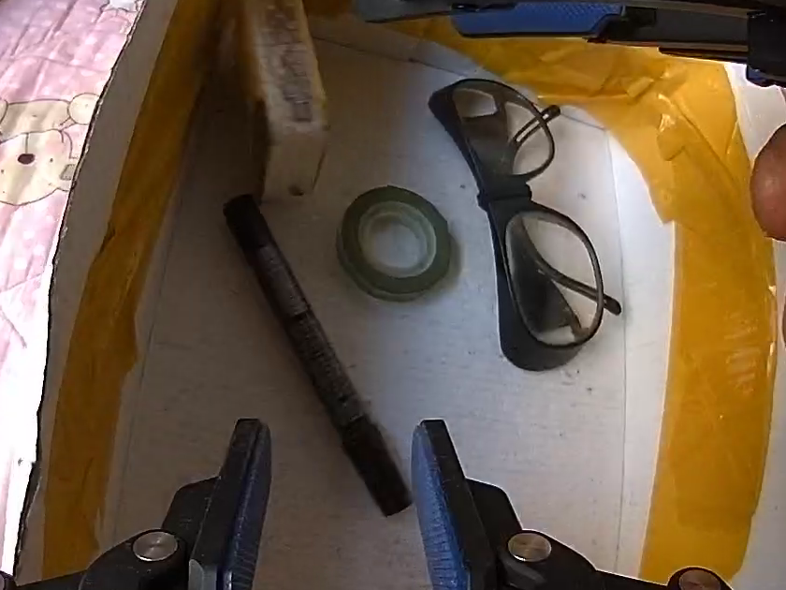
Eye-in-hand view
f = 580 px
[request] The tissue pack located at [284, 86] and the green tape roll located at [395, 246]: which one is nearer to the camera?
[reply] the tissue pack
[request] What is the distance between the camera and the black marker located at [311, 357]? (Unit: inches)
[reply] approx. 8.4 inches
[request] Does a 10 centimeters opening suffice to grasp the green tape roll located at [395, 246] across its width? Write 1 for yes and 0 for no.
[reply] 1
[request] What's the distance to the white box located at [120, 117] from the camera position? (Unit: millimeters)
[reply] approx. 121 millimeters
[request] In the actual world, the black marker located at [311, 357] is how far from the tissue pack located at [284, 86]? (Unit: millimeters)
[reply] approx. 97 millimeters
